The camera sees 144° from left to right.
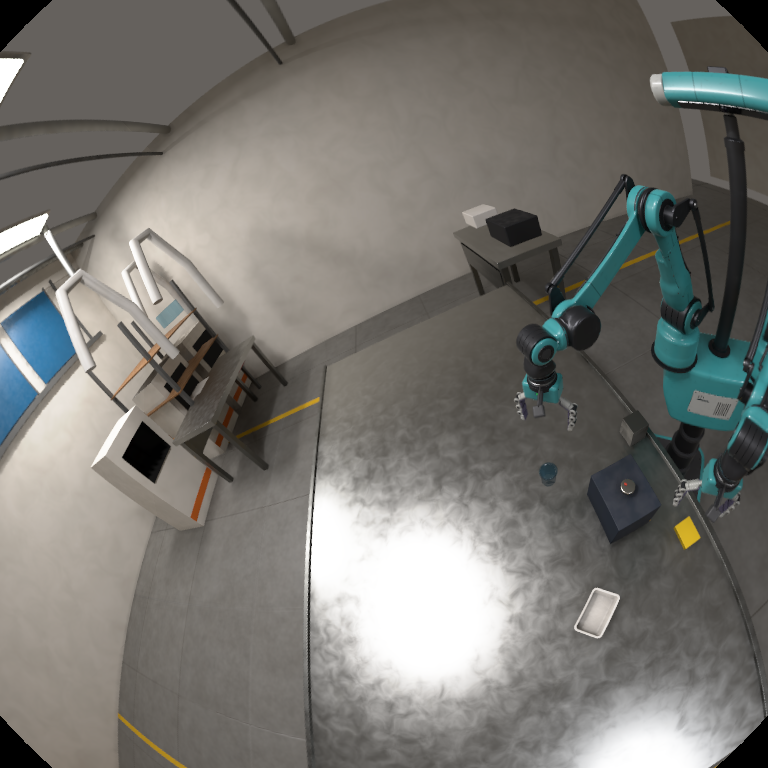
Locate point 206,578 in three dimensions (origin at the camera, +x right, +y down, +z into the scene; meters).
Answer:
(-1.713, 1.878, 2.183)

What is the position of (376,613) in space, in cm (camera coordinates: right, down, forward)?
(-2.4, 72.4, 77.6)

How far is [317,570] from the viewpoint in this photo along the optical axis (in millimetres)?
978

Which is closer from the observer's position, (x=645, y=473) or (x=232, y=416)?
(x=645, y=473)

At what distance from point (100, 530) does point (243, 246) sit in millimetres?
4237

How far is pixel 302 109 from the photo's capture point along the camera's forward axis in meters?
2.46

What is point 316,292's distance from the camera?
4.01m

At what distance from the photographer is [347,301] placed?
4.14 metres

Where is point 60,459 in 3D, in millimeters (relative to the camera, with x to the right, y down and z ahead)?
(-4074, 951, 2202)

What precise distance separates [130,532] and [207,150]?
509.8 cm

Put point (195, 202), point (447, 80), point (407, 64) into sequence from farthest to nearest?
point (195, 202), point (447, 80), point (407, 64)

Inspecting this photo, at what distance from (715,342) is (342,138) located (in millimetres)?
3856

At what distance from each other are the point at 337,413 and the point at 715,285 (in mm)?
3839

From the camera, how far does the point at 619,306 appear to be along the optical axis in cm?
223.8

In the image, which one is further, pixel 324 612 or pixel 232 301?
pixel 232 301

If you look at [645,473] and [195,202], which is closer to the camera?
[645,473]

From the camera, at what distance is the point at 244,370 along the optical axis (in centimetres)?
418.8

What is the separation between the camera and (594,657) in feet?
1.34

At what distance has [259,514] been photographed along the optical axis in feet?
8.30

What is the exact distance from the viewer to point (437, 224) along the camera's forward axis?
3541 millimetres

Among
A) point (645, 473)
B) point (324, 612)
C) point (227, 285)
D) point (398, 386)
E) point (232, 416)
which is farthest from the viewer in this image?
point (232, 416)

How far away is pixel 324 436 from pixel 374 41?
14.045 ft

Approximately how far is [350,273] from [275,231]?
115.7 cm
